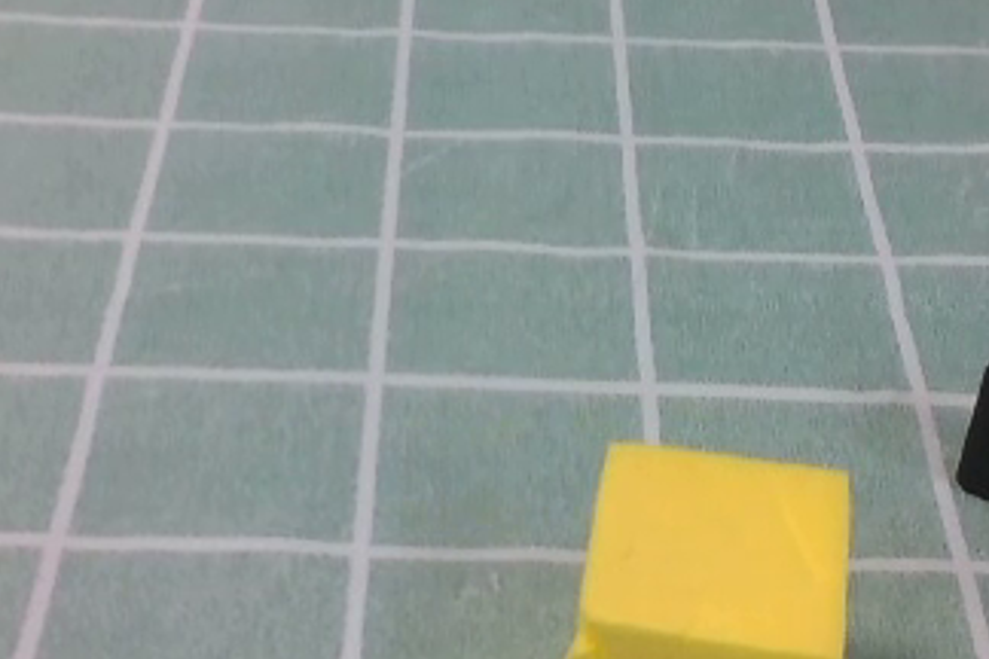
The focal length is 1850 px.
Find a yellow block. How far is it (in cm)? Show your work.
Pixel: (709, 623)
Edge pixels: (579, 602), (844, 649)
Size in pixels = √((844 - 579)² + (649 - 602)²) = 269 px
Physical size ≈ 3.4 cm
Distance from the camera = focal length · physical size / size in pixels = 1850 · 3.4 / 269 = 23.4 cm
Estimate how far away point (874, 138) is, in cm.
39.1
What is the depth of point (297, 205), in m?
0.366
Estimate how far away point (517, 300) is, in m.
0.345
